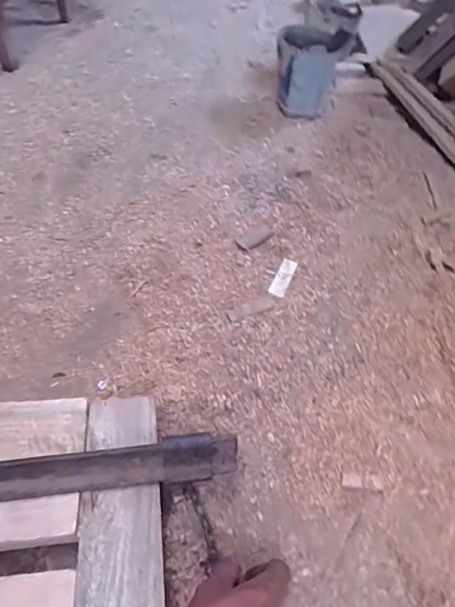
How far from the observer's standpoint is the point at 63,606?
40.3 centimetres

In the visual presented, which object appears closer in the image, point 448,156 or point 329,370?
point 329,370

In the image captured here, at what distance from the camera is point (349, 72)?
125.1 centimetres

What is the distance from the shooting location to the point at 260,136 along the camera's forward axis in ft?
3.56

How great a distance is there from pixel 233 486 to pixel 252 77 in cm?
120.3

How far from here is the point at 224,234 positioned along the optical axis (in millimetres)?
845

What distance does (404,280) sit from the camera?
0.74 metres

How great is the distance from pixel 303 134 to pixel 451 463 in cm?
81.9

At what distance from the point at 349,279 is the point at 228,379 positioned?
0.893 ft

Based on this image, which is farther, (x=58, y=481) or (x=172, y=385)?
(x=172, y=385)

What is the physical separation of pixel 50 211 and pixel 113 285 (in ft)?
0.79

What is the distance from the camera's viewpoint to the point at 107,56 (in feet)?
4.57

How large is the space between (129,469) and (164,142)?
2.567ft

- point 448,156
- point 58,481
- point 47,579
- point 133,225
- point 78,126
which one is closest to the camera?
point 47,579

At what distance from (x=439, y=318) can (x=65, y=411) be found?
1.733 ft

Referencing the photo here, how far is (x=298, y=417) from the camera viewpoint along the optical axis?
59.9 centimetres

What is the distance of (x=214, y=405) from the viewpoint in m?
0.61

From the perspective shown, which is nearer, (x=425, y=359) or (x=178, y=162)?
(x=425, y=359)

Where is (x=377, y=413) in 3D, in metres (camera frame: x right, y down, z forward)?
(0.191, 0.140, 0.580)

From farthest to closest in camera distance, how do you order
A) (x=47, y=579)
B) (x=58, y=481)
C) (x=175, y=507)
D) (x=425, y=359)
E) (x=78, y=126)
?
(x=78, y=126) > (x=425, y=359) > (x=175, y=507) > (x=58, y=481) > (x=47, y=579)

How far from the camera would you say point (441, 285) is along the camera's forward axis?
0.72 meters

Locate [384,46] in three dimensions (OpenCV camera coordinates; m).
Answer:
(0.517, -0.849, 1.503)

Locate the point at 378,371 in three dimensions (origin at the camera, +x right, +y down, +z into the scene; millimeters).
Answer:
(208, 94, 627)
